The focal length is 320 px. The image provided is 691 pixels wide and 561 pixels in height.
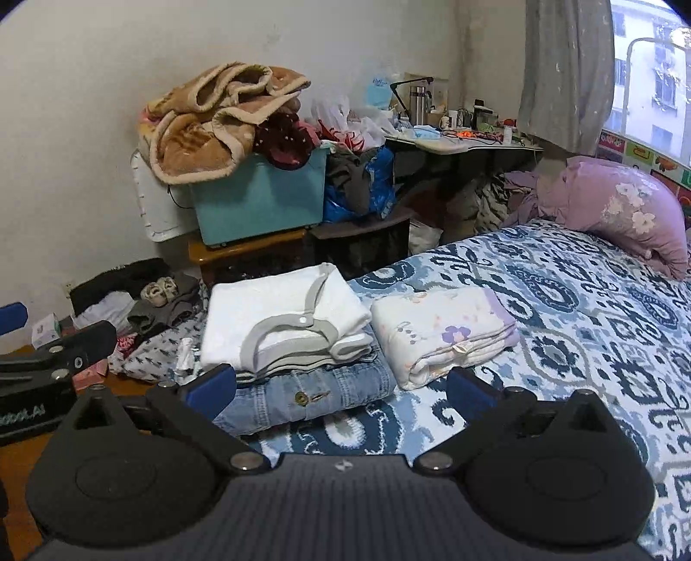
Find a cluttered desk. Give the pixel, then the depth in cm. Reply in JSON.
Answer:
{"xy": [467, 147], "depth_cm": 108.6}

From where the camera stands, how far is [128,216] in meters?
0.993

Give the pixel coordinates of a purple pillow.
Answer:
(622, 212)

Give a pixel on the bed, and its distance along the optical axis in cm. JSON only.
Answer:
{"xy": [583, 302], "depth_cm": 65.5}

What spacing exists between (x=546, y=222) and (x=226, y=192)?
119.8 centimetres

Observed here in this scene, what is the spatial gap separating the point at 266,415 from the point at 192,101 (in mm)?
881

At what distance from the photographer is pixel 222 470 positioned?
0.176 ft

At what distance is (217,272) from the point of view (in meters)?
0.959

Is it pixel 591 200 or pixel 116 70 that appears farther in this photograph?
pixel 591 200

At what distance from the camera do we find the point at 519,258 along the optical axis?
837 mm

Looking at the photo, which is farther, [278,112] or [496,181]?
[496,181]

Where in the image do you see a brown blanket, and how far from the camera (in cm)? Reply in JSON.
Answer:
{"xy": [207, 125], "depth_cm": 77.4}

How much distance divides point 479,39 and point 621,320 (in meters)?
1.754

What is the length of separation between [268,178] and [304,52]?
25.69 inches

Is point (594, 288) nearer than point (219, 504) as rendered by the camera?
No

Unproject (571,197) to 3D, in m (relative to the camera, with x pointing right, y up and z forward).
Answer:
(0.978, 0.408, 1.093)

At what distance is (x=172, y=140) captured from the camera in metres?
0.769

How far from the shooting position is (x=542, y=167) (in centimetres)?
139.8

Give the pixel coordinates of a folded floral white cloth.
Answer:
[445,332]

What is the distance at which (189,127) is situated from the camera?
77.9cm

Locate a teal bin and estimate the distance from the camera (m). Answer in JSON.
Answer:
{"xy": [258, 203], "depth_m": 0.867}

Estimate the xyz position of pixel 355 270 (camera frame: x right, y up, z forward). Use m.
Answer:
(0.041, 0.074, 1.071)

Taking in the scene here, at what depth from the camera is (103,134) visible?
2.640ft
